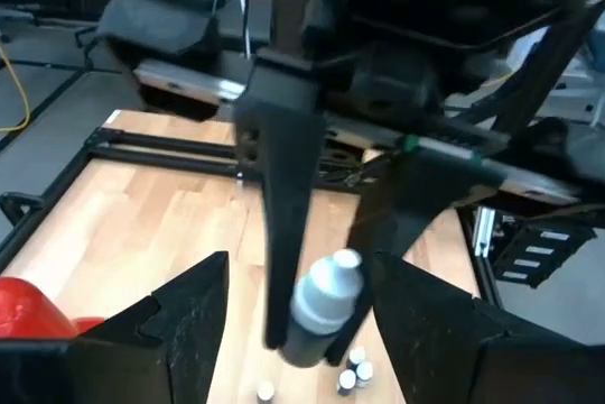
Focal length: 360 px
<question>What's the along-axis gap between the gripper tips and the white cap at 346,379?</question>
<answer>Around 23.0 cm.</answer>
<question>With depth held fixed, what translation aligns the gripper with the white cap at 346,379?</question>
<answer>Right by 8.0 cm, down by 27.8 cm.</answer>
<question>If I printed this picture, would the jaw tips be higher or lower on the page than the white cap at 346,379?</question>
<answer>Higher.</answer>
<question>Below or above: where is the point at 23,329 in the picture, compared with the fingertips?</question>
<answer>Below.</answer>
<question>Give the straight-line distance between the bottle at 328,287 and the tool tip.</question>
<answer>Around 1.3 cm.</answer>
